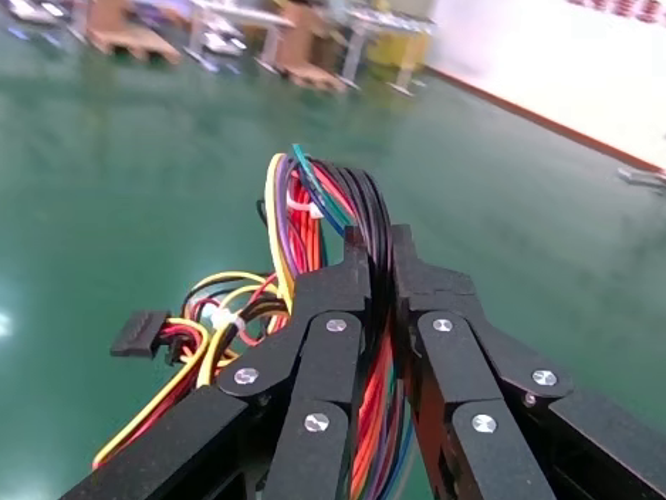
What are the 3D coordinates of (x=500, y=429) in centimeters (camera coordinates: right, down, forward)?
(2.5, 2.7, 9.2)

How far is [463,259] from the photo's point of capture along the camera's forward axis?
134.89 inches

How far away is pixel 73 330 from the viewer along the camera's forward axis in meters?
2.183

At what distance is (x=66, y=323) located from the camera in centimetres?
219.8

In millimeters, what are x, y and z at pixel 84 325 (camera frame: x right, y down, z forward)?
(-884, 270, 2219)

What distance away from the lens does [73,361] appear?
6.795 ft

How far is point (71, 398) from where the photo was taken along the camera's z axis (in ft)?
6.401

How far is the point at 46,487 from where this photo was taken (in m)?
1.694

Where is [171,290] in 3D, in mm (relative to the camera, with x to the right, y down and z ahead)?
(-660, 165, 2544)

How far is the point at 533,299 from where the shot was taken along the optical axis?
3.305m

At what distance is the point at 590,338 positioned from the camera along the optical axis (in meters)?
3.139

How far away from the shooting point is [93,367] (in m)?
2.076
